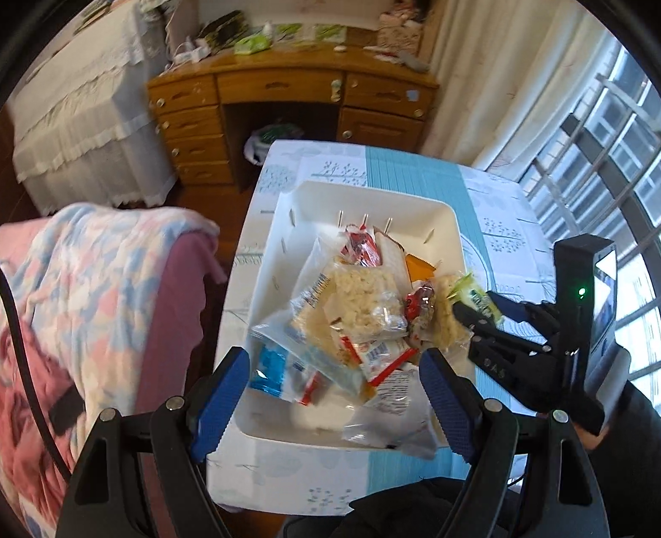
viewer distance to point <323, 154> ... 20.0 in
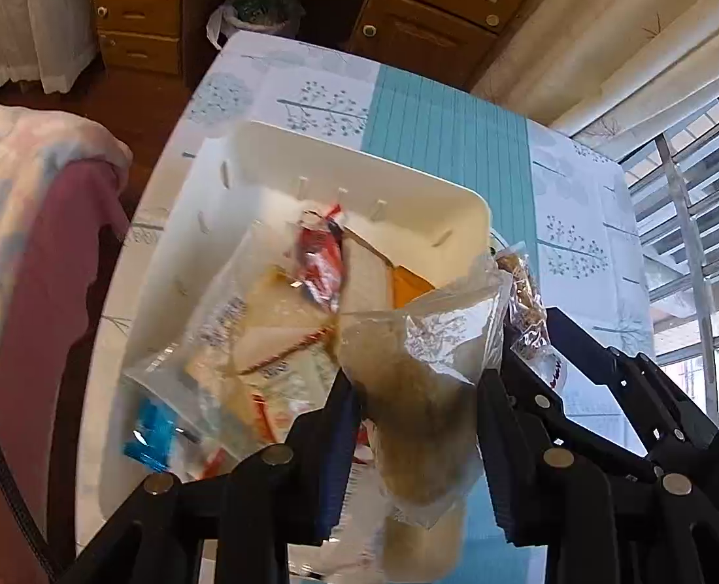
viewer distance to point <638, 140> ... 19.1 in
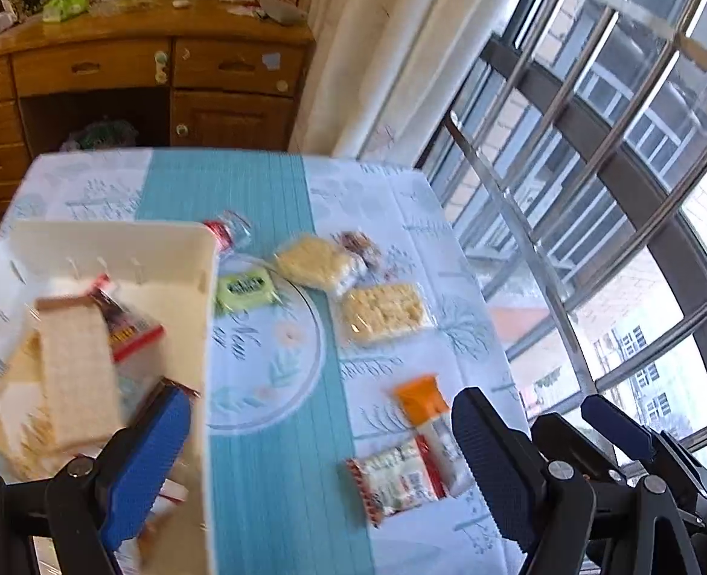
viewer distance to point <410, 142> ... 22.2 in
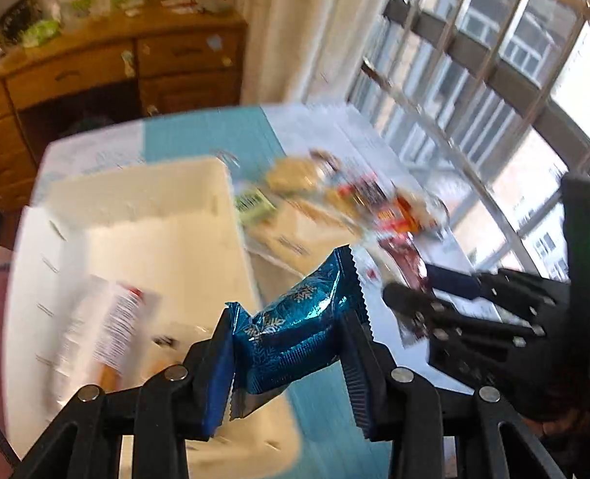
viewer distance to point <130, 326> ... 10.3 in
